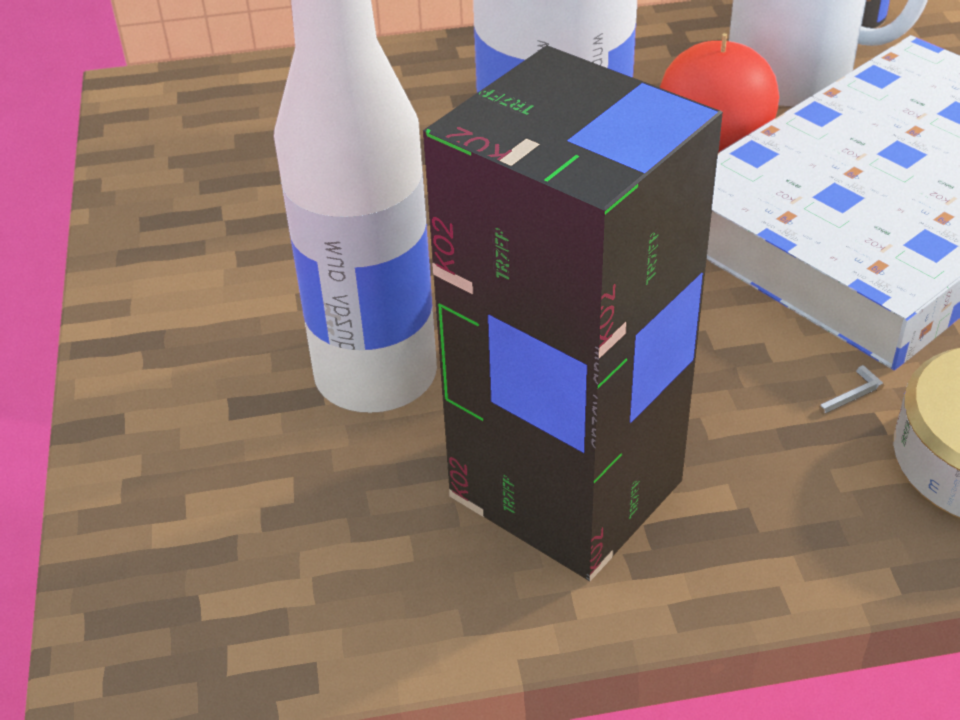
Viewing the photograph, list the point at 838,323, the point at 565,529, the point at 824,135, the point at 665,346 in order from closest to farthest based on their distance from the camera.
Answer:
the point at 665,346, the point at 565,529, the point at 838,323, the point at 824,135

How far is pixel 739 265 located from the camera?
678 millimetres

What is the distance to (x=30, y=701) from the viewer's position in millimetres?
511

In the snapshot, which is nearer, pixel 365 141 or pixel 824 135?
pixel 365 141

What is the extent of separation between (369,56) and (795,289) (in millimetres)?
260

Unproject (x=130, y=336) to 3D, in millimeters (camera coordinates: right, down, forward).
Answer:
(-176, -12, 663)

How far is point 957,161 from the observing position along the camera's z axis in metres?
0.693

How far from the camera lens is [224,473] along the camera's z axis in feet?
1.948

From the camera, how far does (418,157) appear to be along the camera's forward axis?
1.800ft

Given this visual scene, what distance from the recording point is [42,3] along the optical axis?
2.268 m

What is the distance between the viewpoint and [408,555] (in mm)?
556

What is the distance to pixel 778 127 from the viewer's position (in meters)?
0.722

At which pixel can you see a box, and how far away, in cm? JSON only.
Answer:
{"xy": [569, 297], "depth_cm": 44.7}

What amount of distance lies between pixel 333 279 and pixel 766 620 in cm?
22.9

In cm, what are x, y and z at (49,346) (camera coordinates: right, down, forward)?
(-53.2, -1.7, 162.5)

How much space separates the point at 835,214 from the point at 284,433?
296 millimetres

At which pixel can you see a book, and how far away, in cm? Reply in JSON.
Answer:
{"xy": [854, 204], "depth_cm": 66.9}

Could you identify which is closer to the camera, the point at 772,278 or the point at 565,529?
the point at 565,529

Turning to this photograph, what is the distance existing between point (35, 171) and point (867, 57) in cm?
139.1
